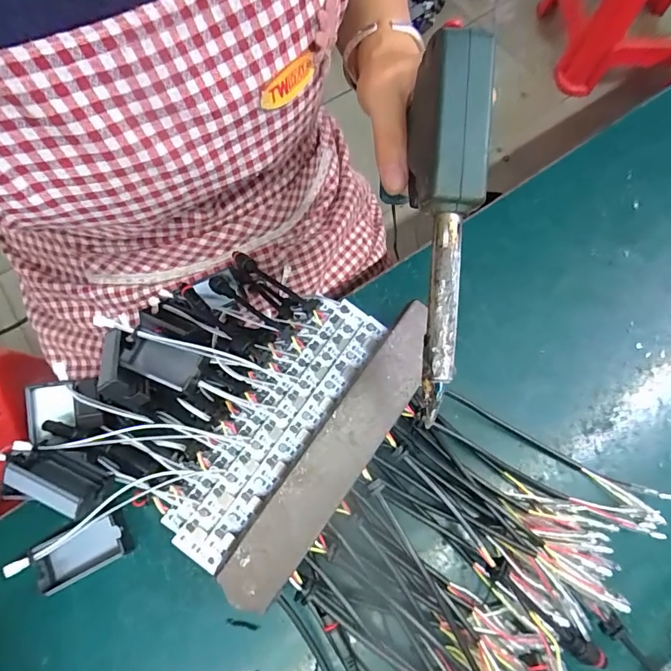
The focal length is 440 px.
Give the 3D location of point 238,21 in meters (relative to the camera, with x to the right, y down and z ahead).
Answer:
(-0.048, -0.155, 0.216)

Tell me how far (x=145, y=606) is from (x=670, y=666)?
12.35 inches

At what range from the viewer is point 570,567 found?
26.3cm

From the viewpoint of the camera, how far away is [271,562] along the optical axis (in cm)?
23.9

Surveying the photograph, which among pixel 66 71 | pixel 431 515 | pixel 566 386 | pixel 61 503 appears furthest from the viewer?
pixel 566 386

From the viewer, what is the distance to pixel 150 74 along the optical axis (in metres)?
0.205

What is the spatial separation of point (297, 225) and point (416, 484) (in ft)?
0.822

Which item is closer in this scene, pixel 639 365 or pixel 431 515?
pixel 431 515

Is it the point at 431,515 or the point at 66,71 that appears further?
the point at 431,515

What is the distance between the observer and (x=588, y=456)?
30.0cm

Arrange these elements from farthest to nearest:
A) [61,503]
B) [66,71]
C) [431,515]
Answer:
[431,515]
[61,503]
[66,71]

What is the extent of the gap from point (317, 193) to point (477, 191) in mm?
255

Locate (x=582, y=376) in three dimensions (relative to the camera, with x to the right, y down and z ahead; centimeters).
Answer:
(18.0, 3.0, 32.0)

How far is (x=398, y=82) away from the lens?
0.252 metres

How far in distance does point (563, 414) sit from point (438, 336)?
0.527 ft

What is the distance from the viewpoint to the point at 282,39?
22.9cm

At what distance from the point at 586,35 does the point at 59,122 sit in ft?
4.794

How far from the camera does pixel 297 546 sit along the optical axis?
9.55 inches

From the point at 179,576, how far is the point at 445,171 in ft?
0.916

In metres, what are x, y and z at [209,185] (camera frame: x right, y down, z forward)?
(-0.078, -0.092, 0.268)

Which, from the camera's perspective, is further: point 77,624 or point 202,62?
point 77,624

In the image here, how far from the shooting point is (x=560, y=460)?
0.302 meters

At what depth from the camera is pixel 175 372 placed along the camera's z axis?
0.999ft
